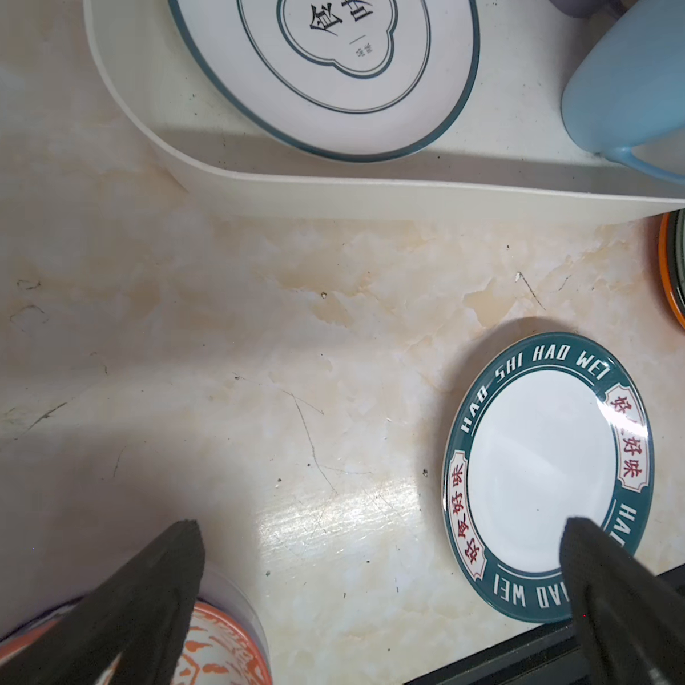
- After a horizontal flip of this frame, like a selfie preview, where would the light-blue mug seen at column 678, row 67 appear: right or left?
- Left
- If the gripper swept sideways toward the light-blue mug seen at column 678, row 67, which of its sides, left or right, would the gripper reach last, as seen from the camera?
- Right
